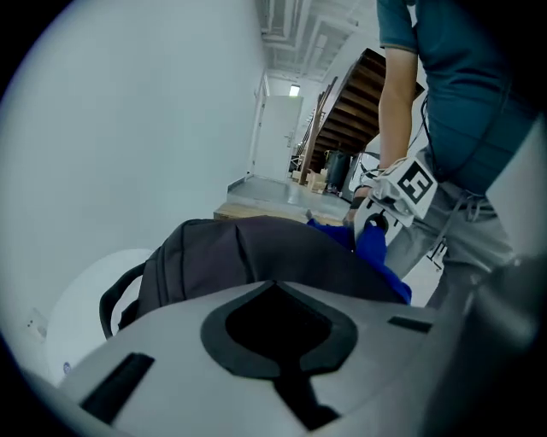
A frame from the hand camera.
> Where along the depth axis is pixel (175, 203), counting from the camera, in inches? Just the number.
24
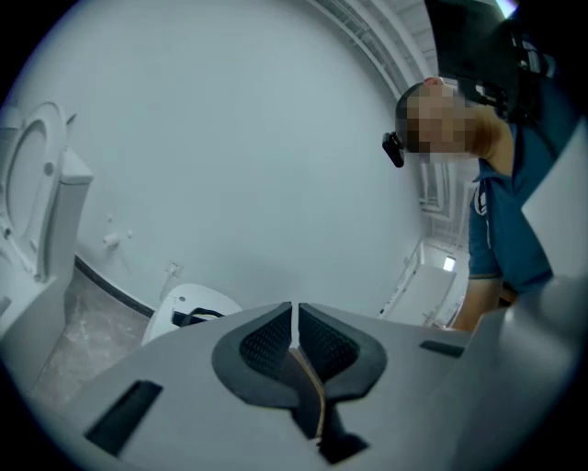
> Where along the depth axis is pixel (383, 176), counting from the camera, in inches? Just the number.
41
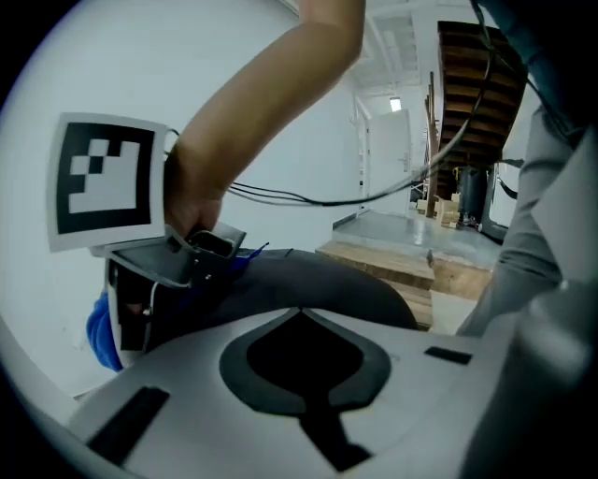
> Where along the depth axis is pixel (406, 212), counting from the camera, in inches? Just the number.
86
